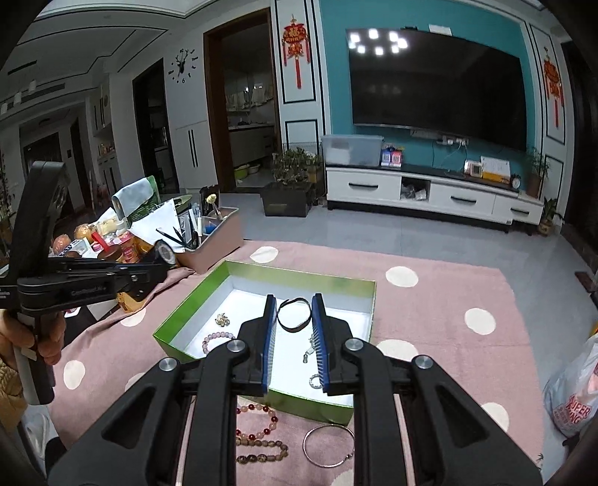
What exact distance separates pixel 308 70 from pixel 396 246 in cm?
168.0

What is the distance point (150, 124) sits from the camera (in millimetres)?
3021

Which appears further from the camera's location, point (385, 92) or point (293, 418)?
point (385, 92)

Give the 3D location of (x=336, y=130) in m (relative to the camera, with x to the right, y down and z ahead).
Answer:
(0.367, -1.001, 1.865)

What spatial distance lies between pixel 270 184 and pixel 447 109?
5.584 ft

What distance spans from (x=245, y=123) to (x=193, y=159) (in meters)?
1.511

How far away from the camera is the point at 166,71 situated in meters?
2.091

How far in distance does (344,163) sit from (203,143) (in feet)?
5.821

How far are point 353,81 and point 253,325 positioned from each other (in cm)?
206.7

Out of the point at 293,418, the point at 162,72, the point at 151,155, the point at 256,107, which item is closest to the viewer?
the point at 293,418

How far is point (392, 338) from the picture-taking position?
315mm

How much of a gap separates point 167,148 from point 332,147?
131.92 inches

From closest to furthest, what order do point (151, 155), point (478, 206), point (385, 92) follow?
point (478, 206)
point (385, 92)
point (151, 155)

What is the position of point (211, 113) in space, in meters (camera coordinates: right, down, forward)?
(-0.982, -1.502, 2.244)

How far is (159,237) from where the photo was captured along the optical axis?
0.452m

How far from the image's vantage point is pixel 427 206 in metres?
1.576

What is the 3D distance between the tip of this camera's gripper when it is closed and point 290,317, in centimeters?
26.4

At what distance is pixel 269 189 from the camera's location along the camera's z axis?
1.861 m

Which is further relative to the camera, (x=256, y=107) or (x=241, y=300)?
(x=256, y=107)

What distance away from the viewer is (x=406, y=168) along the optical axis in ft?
5.236

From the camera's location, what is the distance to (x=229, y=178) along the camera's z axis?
9.180 ft

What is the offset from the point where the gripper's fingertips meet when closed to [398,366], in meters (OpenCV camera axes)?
(0.036, 0.008, -0.061)

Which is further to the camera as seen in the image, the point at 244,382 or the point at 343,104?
the point at 343,104

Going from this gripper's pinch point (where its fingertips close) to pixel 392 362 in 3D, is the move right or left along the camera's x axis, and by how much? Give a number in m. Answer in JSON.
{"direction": "right", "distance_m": 0.034}

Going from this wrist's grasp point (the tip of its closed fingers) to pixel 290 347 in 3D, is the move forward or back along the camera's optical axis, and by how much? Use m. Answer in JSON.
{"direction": "forward", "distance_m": 0.194}

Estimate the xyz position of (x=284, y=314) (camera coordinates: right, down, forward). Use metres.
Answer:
(-0.020, 0.123, 0.383)

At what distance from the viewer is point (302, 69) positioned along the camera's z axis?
1647mm
